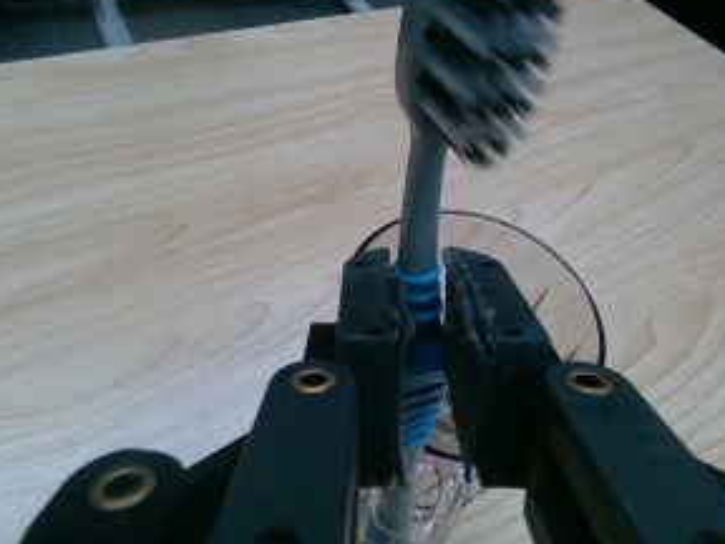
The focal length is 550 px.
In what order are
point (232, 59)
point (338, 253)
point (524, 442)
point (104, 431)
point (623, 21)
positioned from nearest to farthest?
point (524, 442)
point (104, 431)
point (338, 253)
point (232, 59)
point (623, 21)

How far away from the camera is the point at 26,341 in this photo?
9.29 inches

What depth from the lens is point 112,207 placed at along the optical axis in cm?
28.8

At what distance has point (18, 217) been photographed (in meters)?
0.274

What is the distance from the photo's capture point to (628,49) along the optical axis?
48.9 centimetres

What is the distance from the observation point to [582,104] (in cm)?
42.0

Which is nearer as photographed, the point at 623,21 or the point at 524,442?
the point at 524,442

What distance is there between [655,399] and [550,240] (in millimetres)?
103

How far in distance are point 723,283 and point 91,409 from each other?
1.128 ft

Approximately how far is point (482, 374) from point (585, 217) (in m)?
0.292

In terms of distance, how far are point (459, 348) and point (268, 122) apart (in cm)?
29.1

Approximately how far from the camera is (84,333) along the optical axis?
0.242 metres

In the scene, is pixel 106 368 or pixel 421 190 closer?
pixel 421 190

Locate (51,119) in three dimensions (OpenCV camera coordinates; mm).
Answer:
(-183, -90, 320)

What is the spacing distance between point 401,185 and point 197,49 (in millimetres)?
184

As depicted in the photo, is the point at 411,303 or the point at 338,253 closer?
the point at 411,303

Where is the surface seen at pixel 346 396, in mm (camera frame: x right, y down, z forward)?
(-2, 16, 69)

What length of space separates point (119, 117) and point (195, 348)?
0.170 metres

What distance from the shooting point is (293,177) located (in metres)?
0.322

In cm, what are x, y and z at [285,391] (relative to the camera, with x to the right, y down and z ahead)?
(-1.0, 1.5, 7.0)

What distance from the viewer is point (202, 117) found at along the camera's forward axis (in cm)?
34.2

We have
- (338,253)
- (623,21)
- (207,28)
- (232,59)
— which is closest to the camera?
(338,253)

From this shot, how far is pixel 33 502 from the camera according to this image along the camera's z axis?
7.85 inches
